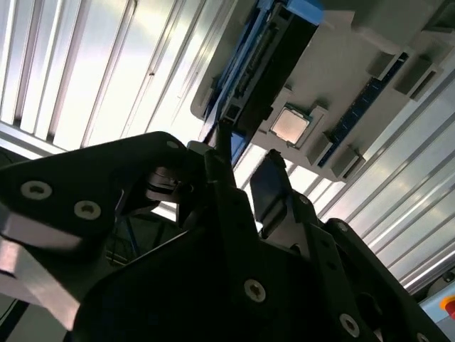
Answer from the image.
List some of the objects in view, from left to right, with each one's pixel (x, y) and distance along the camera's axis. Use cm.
1. black and blue component: [276, 33]; 13.8 cm
2. black and blue component: [374, 87]; 28.0 cm

